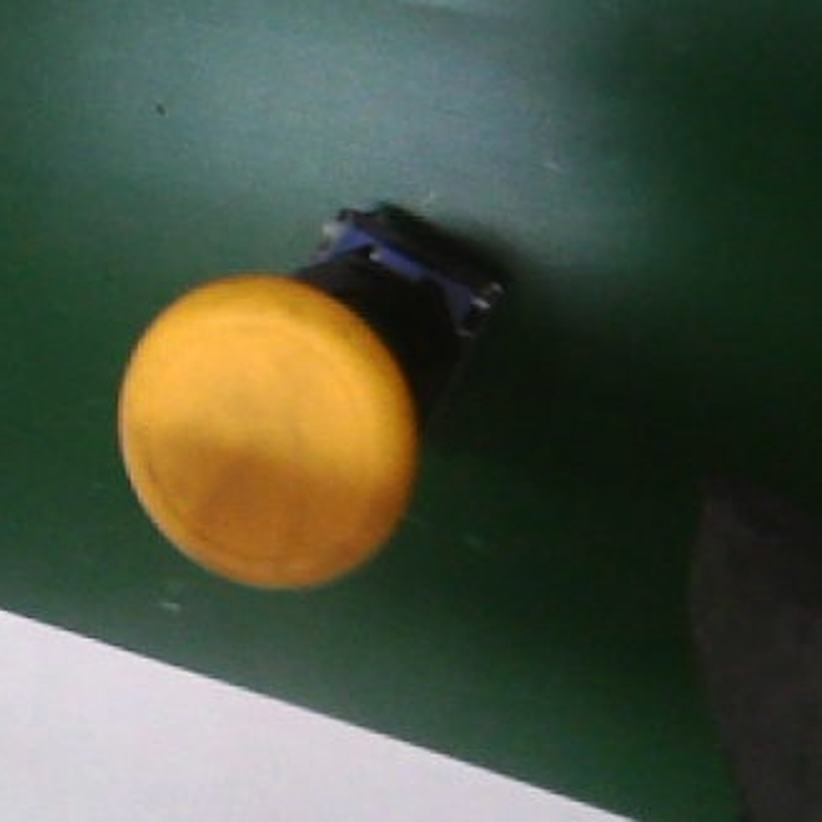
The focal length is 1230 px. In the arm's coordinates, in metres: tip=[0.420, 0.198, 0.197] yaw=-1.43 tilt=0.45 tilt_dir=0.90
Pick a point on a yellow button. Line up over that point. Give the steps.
Yellow button: at (267, 408)
Spot straight below the gripper: (402, 524)
Gap right in the image ~ -0.015 m
Gap up in the image ~ 0.013 m
Image right, in the arm's axes = (cos(yaw), sin(yaw)) = (cos(-1.43), sin(-1.43)) = (0.140, -0.990)
Image up, in the arm's axes = (-sin(yaw), cos(yaw)) = (0.990, 0.140)
Move = gap right * image right + gap up * image up = -0.015 * (0.140, -0.990) + 0.013 * (0.990, 0.140) = (0.011, 0.017) m
Target = tip + move = (0.420, 0.198) + (0.011, 0.017) = (0.431, 0.215) m
Distance to move = sqrt(0.011**2 + 0.017**2) = 0.02025 m
Already lined up (within 0.02 m)? 0.02025 >= 0.02, so no
